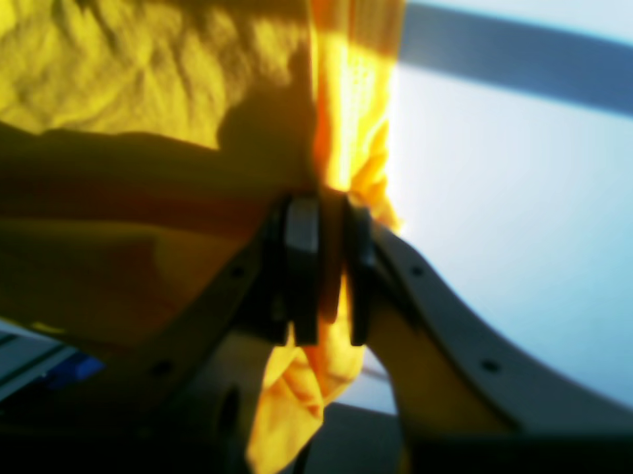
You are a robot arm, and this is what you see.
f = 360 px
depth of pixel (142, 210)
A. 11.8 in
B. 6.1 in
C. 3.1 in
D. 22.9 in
B
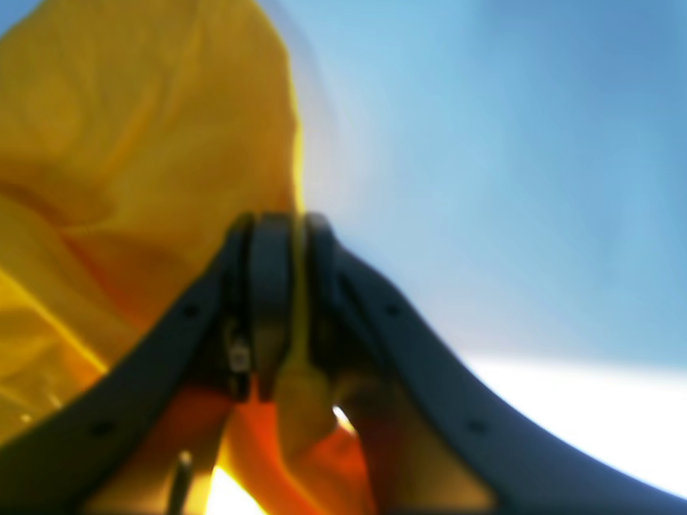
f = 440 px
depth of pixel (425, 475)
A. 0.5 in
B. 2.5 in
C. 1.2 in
B
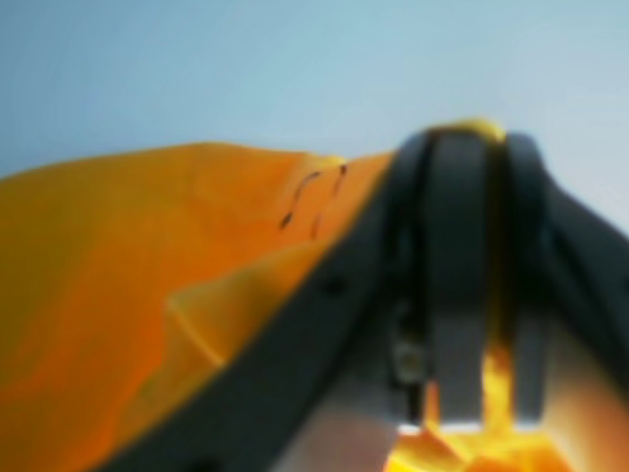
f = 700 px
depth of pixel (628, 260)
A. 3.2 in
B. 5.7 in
A
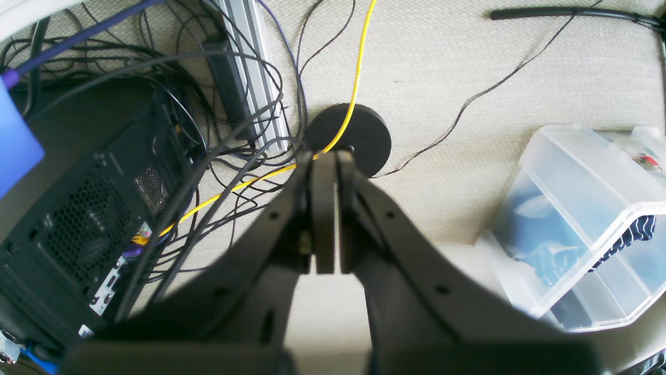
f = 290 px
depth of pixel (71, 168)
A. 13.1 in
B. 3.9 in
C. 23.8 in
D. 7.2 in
A
